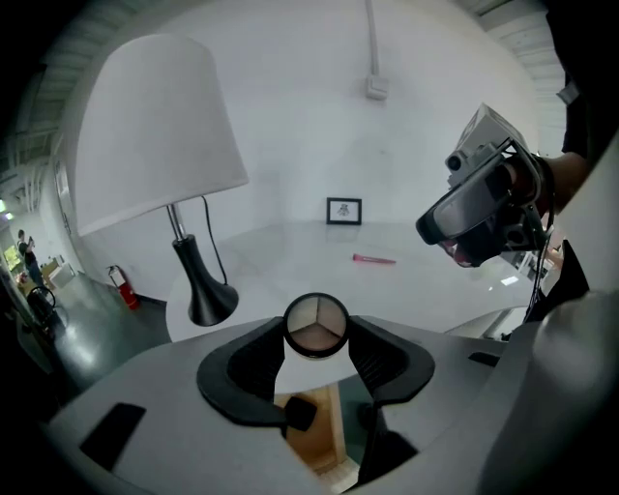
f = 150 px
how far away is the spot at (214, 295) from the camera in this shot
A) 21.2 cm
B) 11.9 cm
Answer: A
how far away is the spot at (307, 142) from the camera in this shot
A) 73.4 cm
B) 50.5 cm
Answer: B
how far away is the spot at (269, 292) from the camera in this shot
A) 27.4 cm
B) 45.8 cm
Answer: A
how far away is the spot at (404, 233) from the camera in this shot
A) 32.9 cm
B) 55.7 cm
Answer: B
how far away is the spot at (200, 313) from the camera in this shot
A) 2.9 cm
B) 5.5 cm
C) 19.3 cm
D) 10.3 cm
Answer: C
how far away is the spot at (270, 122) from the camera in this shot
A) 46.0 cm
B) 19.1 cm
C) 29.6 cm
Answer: A
